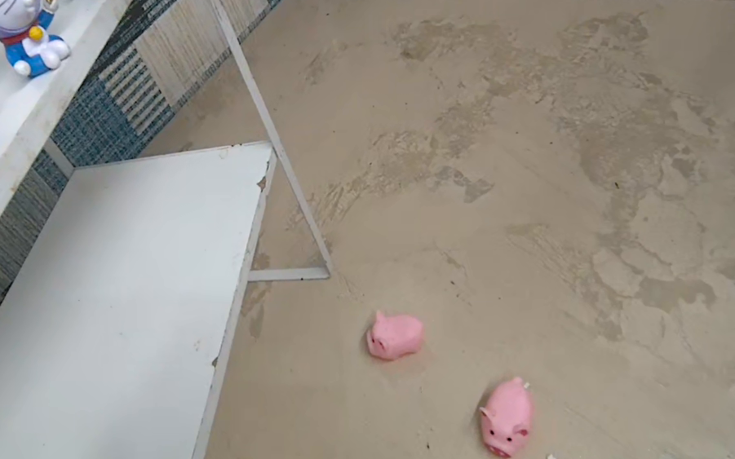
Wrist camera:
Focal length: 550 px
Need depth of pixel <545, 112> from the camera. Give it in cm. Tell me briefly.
About 60.1 centimeters from the camera.
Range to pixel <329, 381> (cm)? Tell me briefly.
Somewhere near 47.0 centimeters.
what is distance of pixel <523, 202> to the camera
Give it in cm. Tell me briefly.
Depth: 53.9 centimeters.
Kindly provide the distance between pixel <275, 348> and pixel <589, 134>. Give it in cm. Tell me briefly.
~35.9 centimeters
